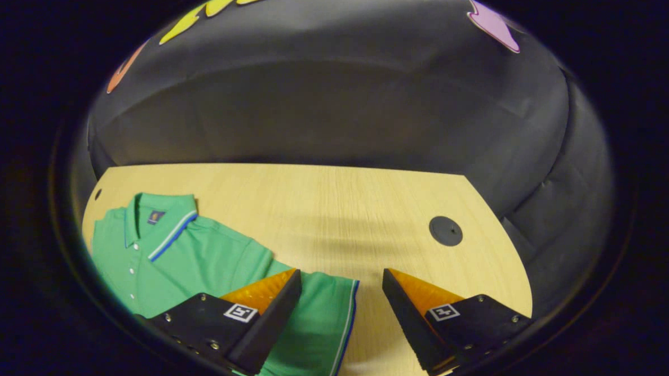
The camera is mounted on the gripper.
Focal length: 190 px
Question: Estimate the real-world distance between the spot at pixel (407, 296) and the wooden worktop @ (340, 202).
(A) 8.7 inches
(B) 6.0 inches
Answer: (B)

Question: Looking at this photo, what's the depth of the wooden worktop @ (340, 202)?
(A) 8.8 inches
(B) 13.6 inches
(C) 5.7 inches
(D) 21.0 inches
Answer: (A)

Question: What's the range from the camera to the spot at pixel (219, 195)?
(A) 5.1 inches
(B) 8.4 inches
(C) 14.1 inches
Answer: (B)

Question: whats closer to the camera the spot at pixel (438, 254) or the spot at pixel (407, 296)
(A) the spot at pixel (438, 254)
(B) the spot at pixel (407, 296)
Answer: (B)

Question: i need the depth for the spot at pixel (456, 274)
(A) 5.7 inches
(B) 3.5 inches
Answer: (A)

